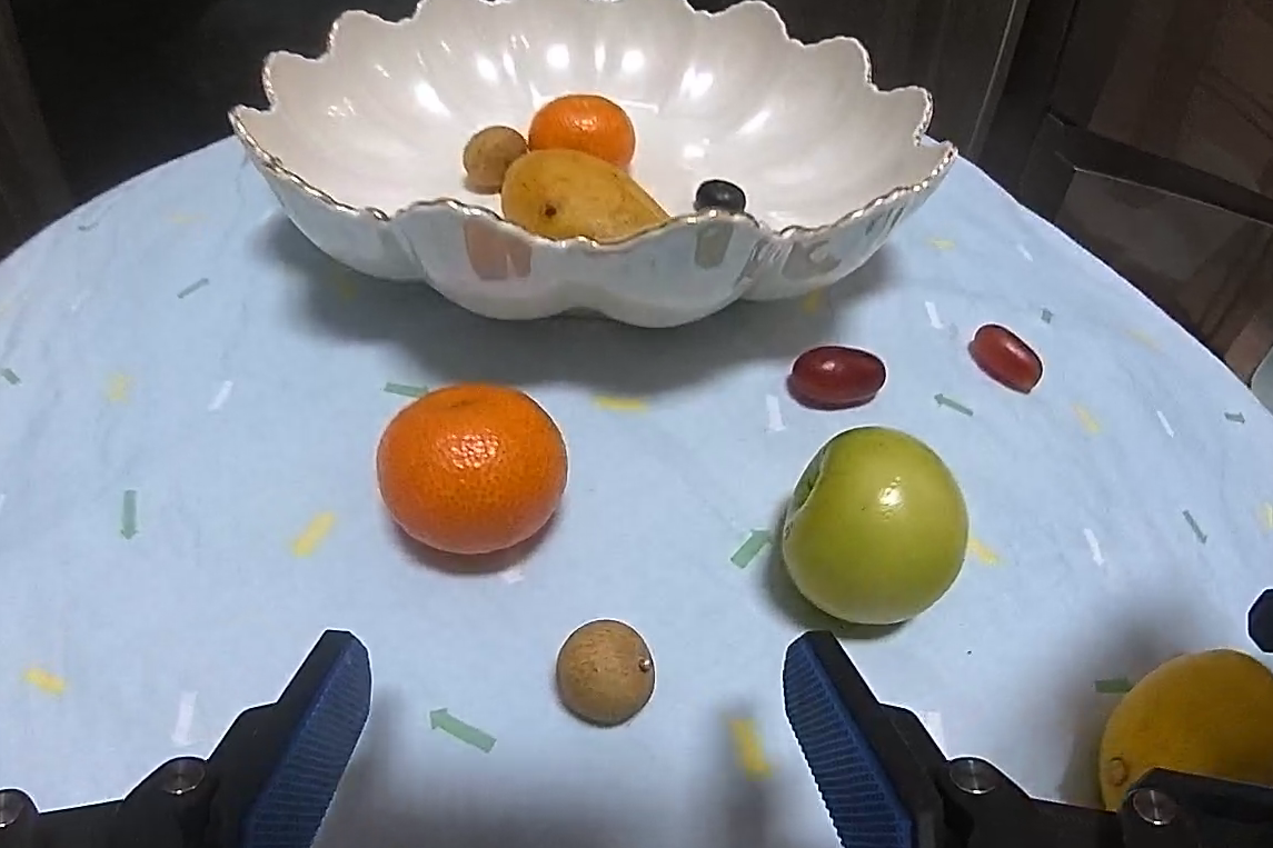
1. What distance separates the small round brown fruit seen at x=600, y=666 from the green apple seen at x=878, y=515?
~6.9 cm.
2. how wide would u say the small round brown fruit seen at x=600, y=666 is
~2.1 cm.
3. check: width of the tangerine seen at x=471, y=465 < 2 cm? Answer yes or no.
No.
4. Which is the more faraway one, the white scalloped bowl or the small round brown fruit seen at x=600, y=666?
The white scalloped bowl.
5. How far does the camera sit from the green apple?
~13.9 cm.
